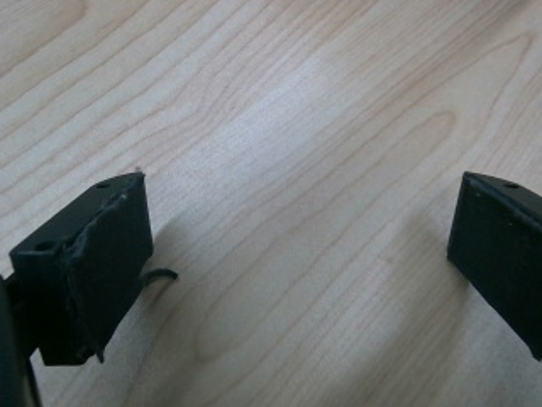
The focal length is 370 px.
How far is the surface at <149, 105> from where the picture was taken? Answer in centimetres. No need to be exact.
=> Estimated at 12 centimetres.
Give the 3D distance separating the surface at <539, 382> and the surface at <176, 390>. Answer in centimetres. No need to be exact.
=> 9 centimetres or so.
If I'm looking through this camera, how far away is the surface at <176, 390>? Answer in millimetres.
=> About 87 millimetres from the camera.
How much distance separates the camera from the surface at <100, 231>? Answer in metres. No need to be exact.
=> Roughly 0.07 metres.
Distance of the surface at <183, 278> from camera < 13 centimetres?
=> yes
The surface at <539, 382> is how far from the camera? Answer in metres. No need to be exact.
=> 0.09 metres or so.
